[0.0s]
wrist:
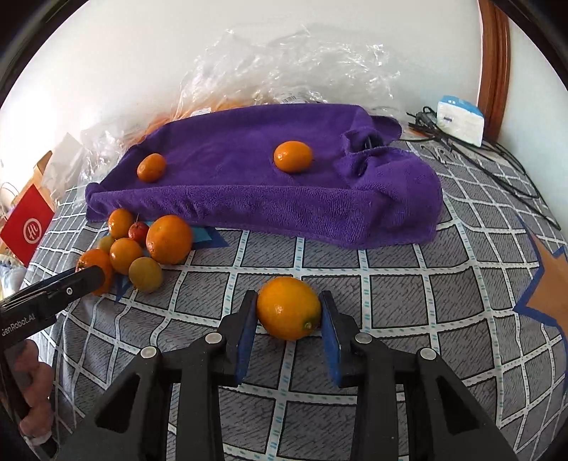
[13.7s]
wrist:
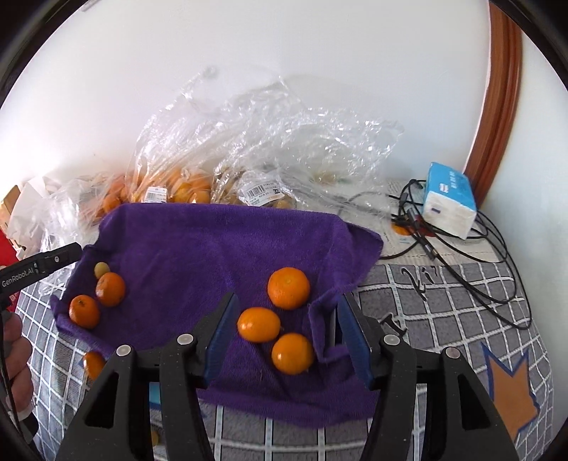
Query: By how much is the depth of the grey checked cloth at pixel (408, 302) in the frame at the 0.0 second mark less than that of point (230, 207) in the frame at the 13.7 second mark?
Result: 14.6 centimeters.
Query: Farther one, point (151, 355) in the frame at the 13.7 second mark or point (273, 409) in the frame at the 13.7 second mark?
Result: Point (273, 409) in the frame at the 13.7 second mark.
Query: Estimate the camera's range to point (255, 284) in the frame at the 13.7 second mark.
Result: 22.2 centimeters.
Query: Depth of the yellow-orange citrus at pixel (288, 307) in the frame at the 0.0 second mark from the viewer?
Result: 9.5 centimeters.
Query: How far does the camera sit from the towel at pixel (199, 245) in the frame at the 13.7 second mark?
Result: 25.9 centimeters.
